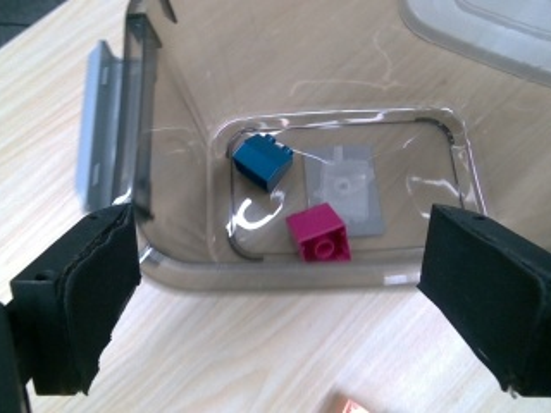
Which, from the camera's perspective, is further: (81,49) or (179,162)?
(81,49)

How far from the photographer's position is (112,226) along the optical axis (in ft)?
0.266

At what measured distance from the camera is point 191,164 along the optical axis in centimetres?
24.0

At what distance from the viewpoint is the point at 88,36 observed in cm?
32.7

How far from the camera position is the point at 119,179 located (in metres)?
0.151

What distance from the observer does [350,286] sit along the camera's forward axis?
0.136m

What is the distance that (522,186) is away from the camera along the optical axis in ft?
0.933

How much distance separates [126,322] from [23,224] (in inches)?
4.52

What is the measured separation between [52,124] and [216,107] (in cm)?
14.1

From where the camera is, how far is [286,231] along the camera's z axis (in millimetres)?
271

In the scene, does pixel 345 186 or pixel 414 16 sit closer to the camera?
pixel 345 186

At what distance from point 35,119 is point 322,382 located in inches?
12.05

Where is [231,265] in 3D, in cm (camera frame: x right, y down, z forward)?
(-1.7, 2.2, 13.9)

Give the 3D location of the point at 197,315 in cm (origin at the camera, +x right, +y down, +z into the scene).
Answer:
(-5.4, 7.6, 25.5)

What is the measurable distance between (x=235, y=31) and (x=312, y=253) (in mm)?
206

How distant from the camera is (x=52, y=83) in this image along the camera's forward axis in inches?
12.31

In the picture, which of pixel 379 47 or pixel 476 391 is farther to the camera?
pixel 379 47

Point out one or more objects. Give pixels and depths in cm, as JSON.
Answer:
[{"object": "blue brick", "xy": [262, 160], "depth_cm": 25.6}, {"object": "magenta brick", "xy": [319, 233], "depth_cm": 24.0}]
